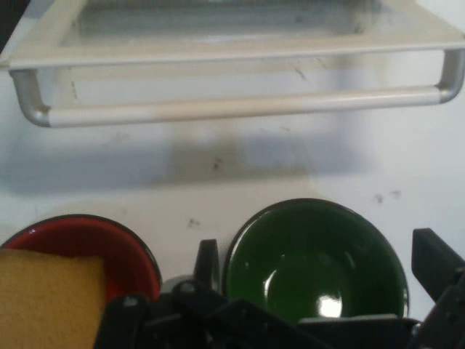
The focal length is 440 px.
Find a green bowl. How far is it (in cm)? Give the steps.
Position in the image: (316, 257)
Endpoints: (225, 265), (395, 254)
Apparent size = sqrt((395 - 225)^2 + (265 - 254)^2) = 170 px
Actual size ≈ 15.3 cm
Distance = focal length * actual size / apparent size = 440 * 15.3 / 170 = 39.6 cm
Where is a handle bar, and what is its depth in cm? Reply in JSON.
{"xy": [233, 108], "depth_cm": 36.7}
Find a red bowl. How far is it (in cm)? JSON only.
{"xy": [108, 243], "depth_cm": 39.0}
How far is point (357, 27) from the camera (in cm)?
57.6
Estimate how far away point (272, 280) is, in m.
0.419
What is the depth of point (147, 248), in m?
0.380
